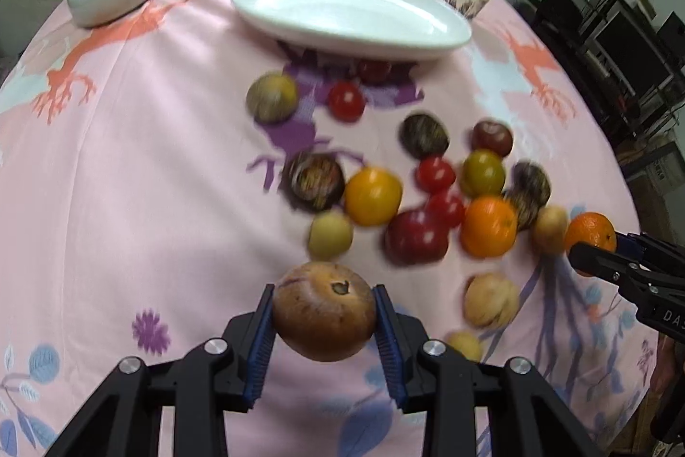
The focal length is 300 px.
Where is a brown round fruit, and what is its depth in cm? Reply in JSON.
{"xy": [324, 313], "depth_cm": 9.4}
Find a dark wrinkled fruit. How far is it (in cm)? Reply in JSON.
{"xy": [530, 179], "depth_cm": 22.0}
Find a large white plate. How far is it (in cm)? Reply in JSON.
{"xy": [343, 12], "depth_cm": 28.9}
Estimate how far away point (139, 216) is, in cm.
17.5
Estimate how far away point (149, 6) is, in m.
0.258
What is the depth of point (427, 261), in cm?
17.3
